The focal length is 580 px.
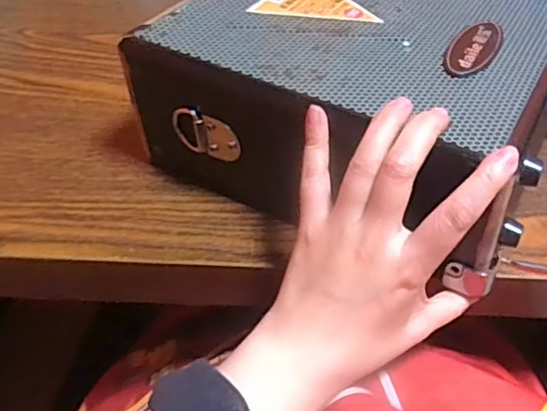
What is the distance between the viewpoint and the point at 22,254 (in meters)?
0.357

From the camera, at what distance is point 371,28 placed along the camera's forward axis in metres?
0.350

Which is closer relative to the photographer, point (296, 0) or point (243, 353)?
point (243, 353)

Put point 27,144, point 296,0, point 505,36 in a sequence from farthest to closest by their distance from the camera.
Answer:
point 27,144 > point 296,0 > point 505,36

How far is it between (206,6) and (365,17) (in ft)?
0.327

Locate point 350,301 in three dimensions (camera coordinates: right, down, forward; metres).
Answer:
(0.037, 0.045, 0.276)

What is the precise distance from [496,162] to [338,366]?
0.398 feet

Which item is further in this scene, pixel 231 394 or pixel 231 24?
pixel 231 24

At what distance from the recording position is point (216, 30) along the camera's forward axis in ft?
1.146

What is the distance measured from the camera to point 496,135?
0.270 meters

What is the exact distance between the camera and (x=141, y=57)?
34.3 centimetres

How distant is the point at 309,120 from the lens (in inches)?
11.44

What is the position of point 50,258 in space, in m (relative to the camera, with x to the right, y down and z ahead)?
(-0.121, 0.028, 0.356)

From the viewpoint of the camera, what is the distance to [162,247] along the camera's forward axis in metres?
0.357

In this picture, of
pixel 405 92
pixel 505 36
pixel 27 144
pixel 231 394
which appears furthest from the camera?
pixel 27 144

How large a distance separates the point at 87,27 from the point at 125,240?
10.13 inches

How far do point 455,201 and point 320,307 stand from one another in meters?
0.082

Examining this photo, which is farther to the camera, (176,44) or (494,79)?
(176,44)

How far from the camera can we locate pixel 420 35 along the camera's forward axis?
1.121 feet

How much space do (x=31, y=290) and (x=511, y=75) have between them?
0.307 metres

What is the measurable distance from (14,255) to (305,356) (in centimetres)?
18.0

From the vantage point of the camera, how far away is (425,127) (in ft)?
0.864

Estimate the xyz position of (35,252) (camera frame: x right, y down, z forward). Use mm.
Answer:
(-129, 25, 357)
